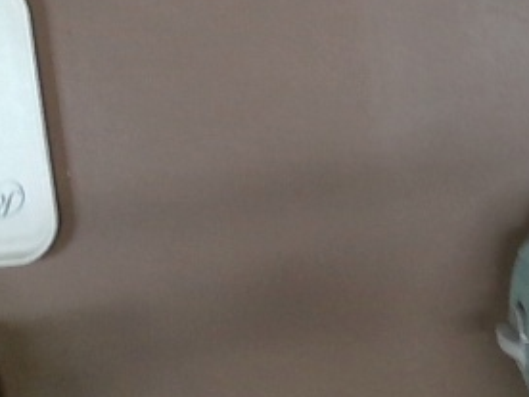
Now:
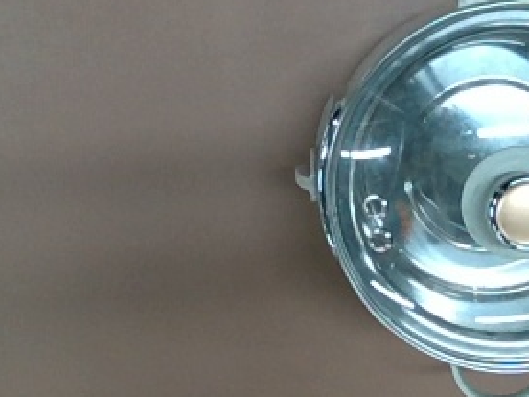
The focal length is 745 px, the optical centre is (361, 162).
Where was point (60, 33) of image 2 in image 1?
[212, 188]
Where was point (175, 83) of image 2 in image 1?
[339, 231]
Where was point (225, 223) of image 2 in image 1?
[404, 380]
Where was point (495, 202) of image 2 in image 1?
out of view
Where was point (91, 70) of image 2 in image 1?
[247, 224]
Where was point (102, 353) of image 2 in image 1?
out of view
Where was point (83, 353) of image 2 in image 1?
out of view
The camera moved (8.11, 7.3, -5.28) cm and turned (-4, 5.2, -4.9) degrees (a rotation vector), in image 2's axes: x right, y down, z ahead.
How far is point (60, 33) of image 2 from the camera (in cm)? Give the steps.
Same point in image 1: (212, 188)
Lens distortion: small
Corrected for the turn = (212, 188) rotated by (4, -5.2, 4.9) degrees = (141, 120)
Disparity in y = 120 − 33 = 87 px
Pixels from centre = 120 − 162 = -42 px
Depth = (focal length × move down − pixels from centre × move ahead) / disparity = (745 × 7.3 − (-42) × (-5.28)) / 87 = (5438.5 − 221.76) / 87 = 5216.74 / 87 = 60.0 cm
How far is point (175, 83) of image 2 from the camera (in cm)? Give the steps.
Same point in image 1: (339, 231)
Lens distortion: small
Corrected for the turn = (339, 231) rotated by (4, -5.2, 4.9) degrees = (268, 174)
Disparity in x = 268 − 175 = 93 px
Pixels from centre = 268 − 361 = -93 px
Depth = (focal length × move right − pixels from centre × move ahead) / disparity = (745 × 8.11 − (-93) × (-5.28)) / 93 = (6041.95 − 491.04) / 93 = 5550.91 / 93 = 59.7 cm
